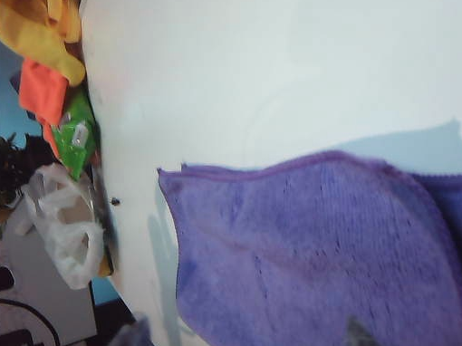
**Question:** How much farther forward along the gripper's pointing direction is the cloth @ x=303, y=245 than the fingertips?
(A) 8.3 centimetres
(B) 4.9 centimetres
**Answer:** A

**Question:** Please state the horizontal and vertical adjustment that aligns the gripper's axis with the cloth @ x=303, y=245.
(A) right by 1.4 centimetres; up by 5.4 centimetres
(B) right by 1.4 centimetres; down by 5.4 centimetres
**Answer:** B

